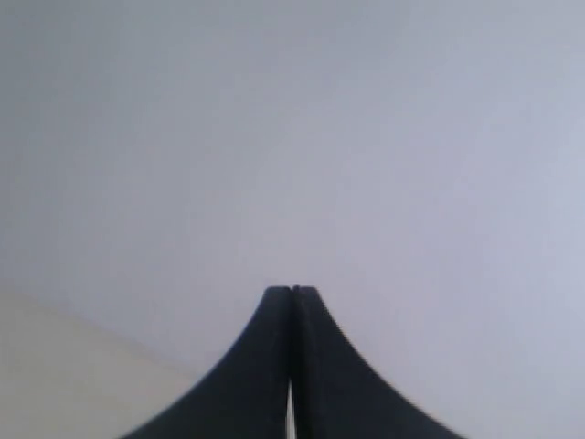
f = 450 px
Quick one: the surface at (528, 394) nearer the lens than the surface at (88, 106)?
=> no
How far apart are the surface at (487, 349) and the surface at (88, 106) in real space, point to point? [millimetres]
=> 665 mm
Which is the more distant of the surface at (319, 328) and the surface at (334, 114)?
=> the surface at (334, 114)
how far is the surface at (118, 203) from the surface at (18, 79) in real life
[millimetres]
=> 199 mm
